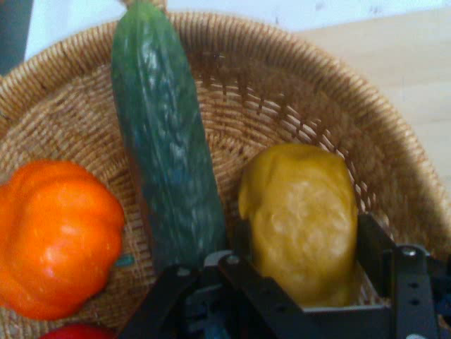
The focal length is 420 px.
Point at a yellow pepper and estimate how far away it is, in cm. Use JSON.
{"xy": [297, 199], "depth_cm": 17.4}
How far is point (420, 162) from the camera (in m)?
0.17
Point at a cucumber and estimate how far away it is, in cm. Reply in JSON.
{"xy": [153, 87], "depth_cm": 17.6}
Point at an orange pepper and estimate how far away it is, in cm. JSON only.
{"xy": [61, 219], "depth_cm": 19.9}
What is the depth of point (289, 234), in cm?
16.8
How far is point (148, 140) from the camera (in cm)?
18.2
